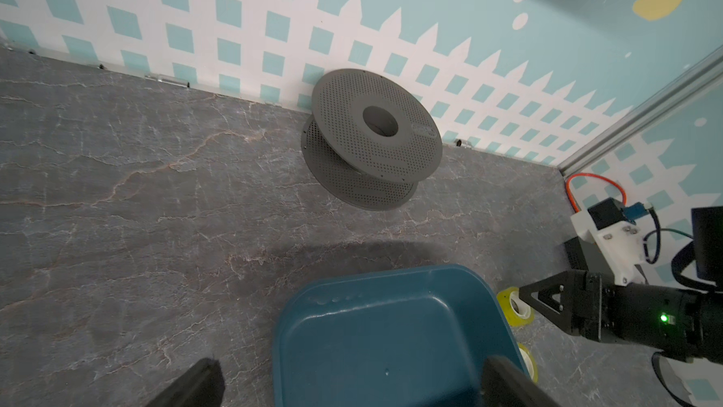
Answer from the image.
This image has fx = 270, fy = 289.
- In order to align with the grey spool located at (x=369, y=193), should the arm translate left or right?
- right
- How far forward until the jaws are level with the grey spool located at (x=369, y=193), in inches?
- 12.2 inches
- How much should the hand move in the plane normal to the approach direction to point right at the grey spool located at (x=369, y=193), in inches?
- right by 1.3 inches; down by 2.3 inches
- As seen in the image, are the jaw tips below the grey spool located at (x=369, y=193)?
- yes
